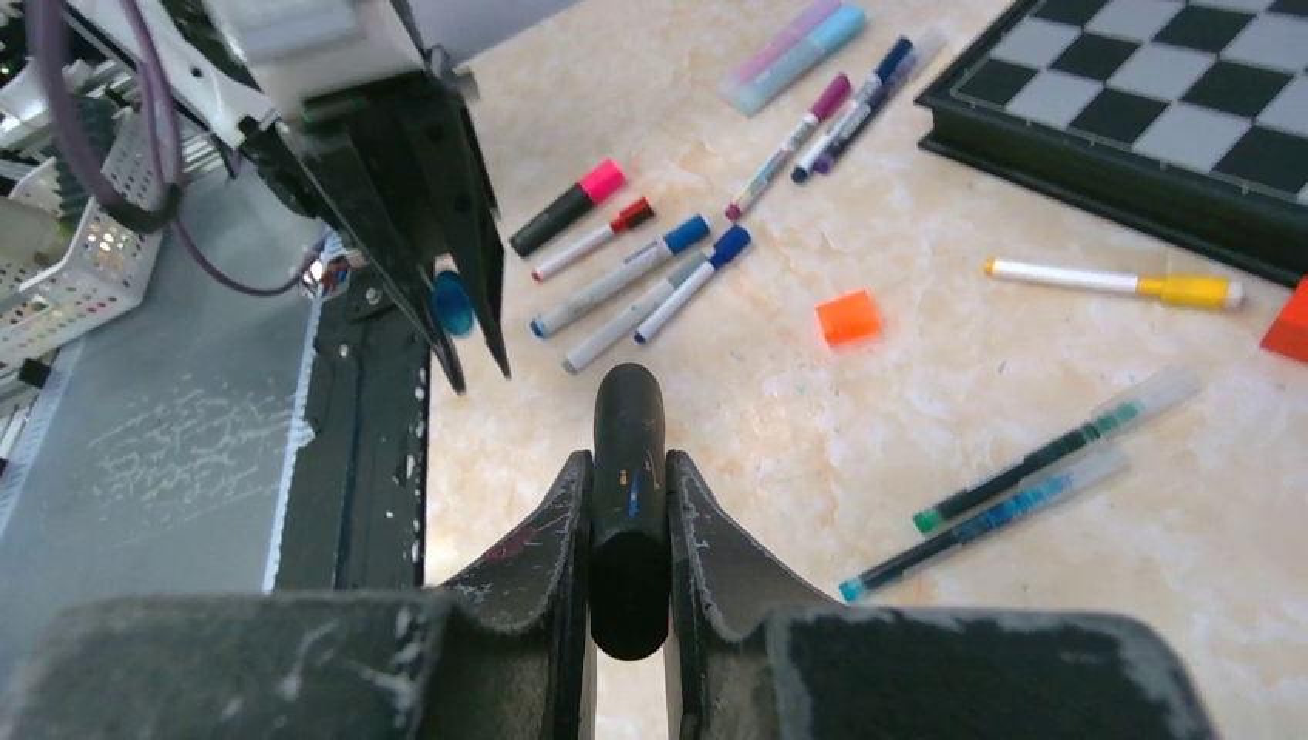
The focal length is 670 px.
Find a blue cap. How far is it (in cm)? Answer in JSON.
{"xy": [693, 230], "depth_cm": 46.3}
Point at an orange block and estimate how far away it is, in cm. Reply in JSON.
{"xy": [847, 315], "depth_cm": 38.2}
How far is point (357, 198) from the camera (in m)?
0.267
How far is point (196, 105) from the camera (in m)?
0.473
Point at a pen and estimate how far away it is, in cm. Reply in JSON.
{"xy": [833, 96], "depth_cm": 48.1}
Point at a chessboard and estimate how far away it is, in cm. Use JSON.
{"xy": [1123, 104], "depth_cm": 35.1}
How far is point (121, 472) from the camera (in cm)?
59.5
